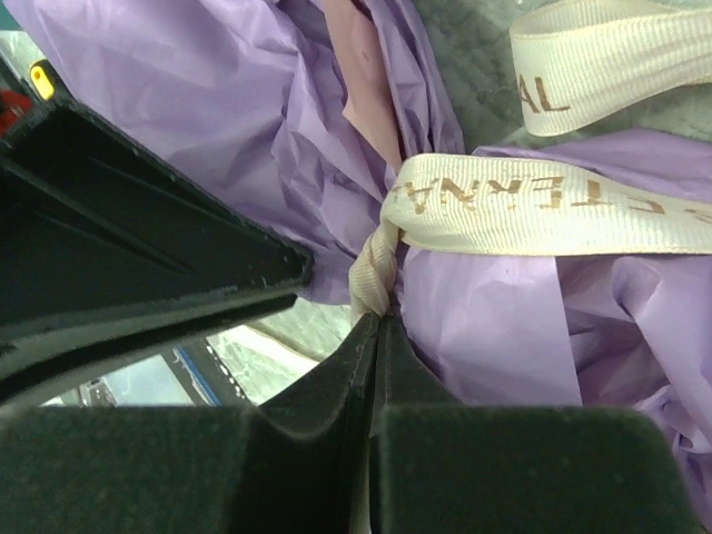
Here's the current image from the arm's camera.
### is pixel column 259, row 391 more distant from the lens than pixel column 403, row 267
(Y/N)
Y.

